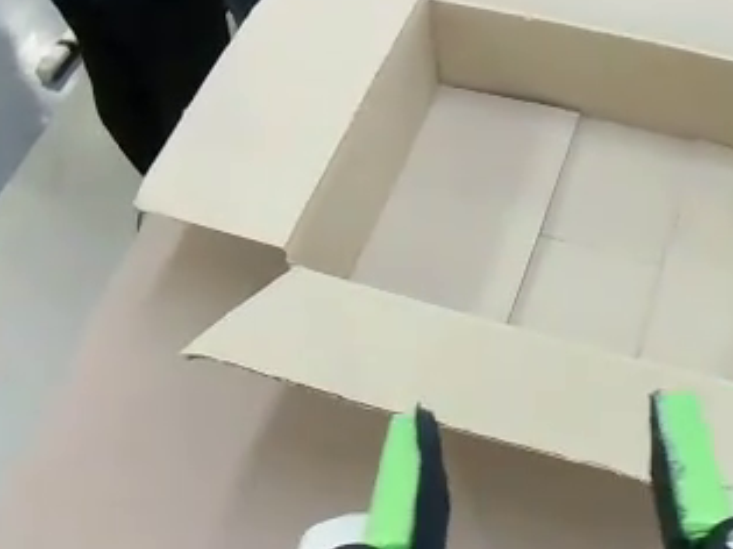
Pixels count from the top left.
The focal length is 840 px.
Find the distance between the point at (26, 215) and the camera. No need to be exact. It's 185 cm away.
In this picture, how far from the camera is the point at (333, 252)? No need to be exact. The depth is 58 cm.
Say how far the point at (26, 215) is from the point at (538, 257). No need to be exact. About 155 cm apart.
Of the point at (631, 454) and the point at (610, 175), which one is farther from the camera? The point at (610, 175).
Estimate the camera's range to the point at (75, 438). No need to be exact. Estimated at 59 cm.
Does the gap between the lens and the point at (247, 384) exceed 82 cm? No.
